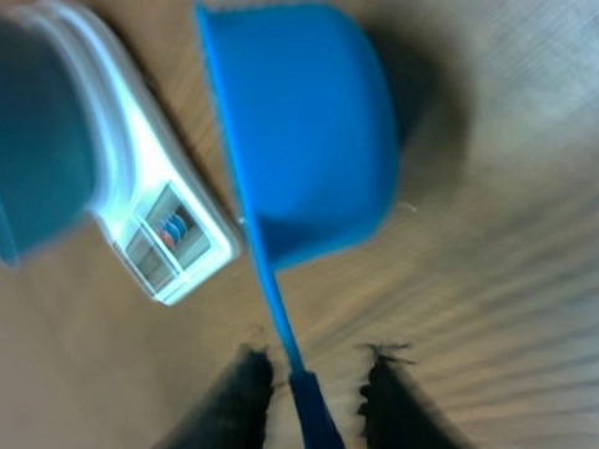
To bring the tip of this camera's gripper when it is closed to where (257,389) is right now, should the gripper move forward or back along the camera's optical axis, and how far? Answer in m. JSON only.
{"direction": "back", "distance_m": 0.021}

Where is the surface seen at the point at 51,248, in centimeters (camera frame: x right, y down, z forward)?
(-38.4, 3.8, 65.2)

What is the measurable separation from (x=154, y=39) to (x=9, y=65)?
7.7cm

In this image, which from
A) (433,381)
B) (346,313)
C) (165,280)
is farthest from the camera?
(165,280)

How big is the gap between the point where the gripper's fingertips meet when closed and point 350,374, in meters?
0.152

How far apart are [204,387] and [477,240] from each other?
0.337m

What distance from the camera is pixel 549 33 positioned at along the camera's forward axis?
0.112 m

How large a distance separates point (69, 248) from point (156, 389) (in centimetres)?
22.7

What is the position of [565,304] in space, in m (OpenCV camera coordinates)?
(0.093, 0.028, 0.135)

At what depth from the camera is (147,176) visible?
0.895 feet

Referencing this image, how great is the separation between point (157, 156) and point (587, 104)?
0.224m

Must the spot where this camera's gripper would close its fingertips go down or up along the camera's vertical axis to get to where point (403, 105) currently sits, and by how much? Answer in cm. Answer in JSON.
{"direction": "up", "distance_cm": 8.0}

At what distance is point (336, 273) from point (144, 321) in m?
0.321

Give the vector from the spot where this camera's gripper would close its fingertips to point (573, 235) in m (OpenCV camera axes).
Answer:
(0.084, -0.031, 0.031)

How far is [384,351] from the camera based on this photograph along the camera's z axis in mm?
207

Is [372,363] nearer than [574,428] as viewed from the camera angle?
No

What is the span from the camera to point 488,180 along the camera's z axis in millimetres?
140

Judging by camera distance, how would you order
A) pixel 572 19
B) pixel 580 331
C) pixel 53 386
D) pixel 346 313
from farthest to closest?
pixel 53 386, pixel 346 313, pixel 580 331, pixel 572 19

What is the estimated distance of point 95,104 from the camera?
0.833ft

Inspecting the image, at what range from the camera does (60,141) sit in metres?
0.239

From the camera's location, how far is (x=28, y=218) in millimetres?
238

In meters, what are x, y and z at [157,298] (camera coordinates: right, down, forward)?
(-0.122, 0.064, 0.359)

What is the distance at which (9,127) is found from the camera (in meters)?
0.217

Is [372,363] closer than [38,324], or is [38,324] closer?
[372,363]

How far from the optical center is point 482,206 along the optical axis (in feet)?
0.475

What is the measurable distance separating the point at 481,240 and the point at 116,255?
395mm
